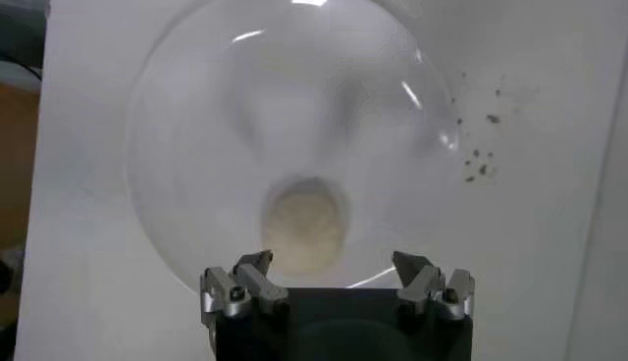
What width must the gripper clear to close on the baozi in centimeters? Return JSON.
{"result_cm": 8.3}
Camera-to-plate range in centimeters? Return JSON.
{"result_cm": 30.6}
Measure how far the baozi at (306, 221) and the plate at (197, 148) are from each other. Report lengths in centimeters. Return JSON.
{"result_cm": 12.8}
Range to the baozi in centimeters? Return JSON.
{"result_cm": 32.8}
